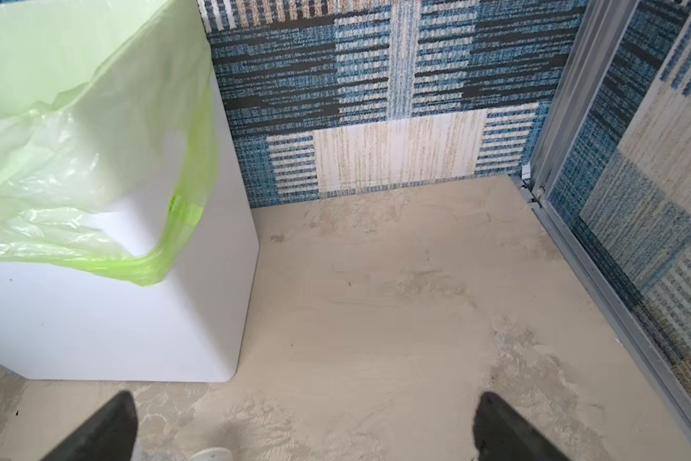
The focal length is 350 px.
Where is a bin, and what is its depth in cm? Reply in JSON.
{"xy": [29, 195], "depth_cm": 19.1}
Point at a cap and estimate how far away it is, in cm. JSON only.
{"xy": [213, 460], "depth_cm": 30.9}
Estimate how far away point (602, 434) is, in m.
0.320
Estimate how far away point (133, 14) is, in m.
0.322
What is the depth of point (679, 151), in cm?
35.4
